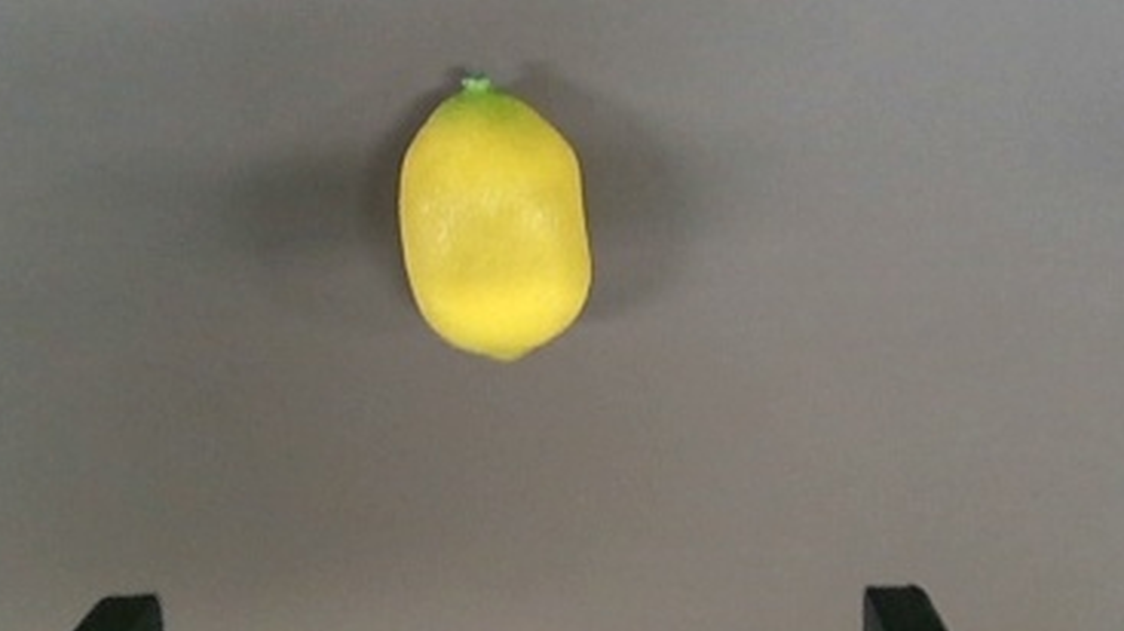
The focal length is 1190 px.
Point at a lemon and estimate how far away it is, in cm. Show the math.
Position in the image: (488, 182)
Endpoints: (476, 77), (508, 360)
Span in the image = √((508 - 476)² + (360 - 77)²) = 285 px
Actual span ≈ 9.3 cm
Distance = focal length × actual span / span in the image = 1190 × 9.3 / 285 = 38.8 cm
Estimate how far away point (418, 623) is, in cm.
47.9
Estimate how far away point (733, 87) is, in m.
0.400
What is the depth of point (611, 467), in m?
0.452
